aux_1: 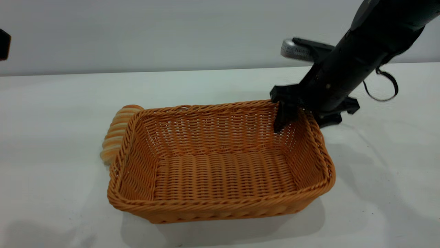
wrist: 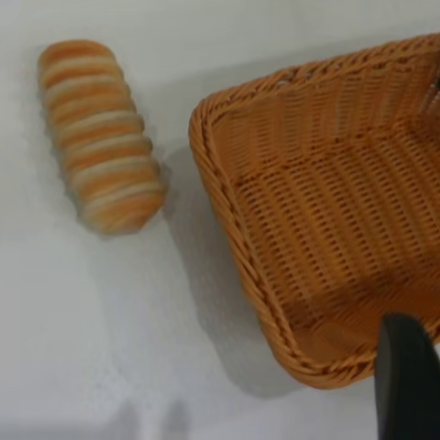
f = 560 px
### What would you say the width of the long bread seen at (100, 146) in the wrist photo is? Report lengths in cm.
6.5

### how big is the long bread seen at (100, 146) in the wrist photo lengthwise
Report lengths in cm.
14.4

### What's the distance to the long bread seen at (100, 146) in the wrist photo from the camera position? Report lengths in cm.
38.0

